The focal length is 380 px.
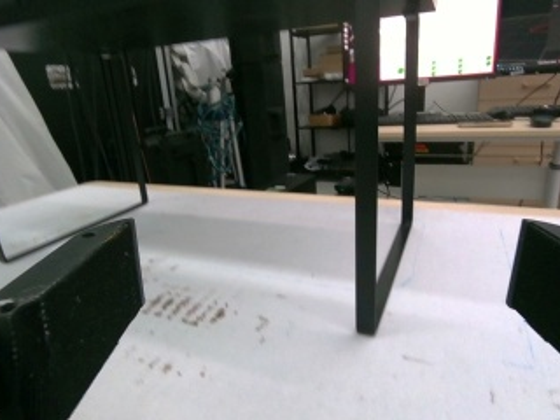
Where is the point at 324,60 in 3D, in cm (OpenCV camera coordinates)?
(36.3, -121.4, 306.6)

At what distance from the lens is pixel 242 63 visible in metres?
2.453

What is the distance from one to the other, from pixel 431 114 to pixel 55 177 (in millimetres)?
1741

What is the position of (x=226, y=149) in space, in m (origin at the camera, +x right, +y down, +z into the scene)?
(-0.350, -0.398, 2.520)

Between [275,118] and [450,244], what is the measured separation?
2.345 meters

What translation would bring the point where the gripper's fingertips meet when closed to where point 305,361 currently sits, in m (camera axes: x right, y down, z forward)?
(0.003, 0.080, 0.103)

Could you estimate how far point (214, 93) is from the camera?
2492 millimetres

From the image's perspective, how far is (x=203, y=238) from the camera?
40.4 centimetres

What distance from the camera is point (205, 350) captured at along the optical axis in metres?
0.231

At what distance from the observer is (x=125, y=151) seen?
1441 mm

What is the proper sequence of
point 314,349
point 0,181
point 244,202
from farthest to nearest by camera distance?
1. point 0,181
2. point 244,202
3. point 314,349

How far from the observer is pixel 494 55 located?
139.5 centimetres

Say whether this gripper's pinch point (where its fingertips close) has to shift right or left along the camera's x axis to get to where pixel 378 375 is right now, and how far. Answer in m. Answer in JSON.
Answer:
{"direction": "right", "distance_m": 0.041}

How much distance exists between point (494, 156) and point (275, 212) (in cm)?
207.7

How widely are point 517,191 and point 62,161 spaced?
2078 millimetres

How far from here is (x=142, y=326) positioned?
0.855 feet

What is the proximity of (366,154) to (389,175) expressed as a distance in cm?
255.6

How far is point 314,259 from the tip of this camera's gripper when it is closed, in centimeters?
22.9

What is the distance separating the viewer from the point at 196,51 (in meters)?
2.784

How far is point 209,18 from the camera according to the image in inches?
11.74

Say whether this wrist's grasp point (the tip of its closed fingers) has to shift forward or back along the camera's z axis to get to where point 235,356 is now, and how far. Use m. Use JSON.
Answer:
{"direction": "forward", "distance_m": 0.112}

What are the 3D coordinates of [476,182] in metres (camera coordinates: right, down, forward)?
(0.859, -0.118, 1.634)

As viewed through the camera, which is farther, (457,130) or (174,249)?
(457,130)

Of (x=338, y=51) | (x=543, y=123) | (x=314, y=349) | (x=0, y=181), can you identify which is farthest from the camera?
(x=338, y=51)

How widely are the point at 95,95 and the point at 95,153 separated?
21.4 centimetres

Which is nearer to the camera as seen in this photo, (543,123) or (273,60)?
(543,123)

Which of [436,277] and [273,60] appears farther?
[273,60]
